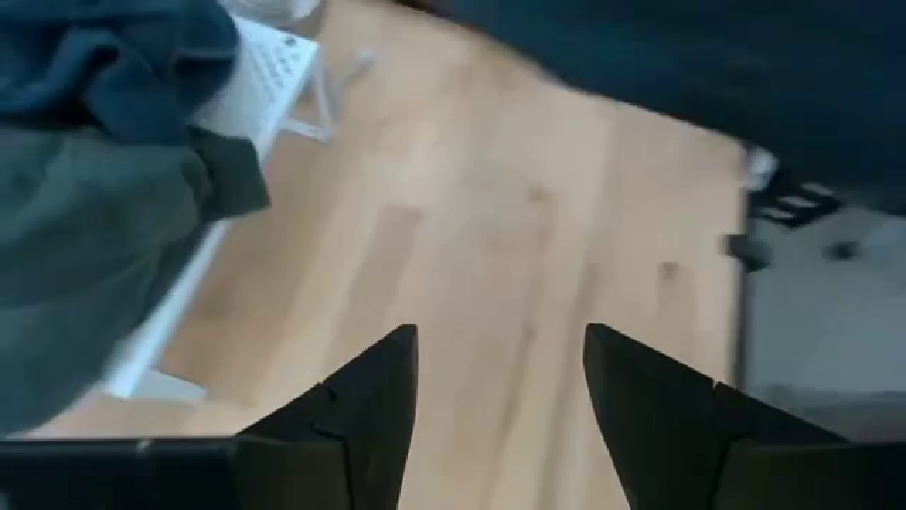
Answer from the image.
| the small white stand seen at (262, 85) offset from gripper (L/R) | 7.0 inches left |
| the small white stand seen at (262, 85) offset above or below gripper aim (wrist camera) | 2.5 inches up |
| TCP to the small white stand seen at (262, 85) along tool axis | 12.7 inches |
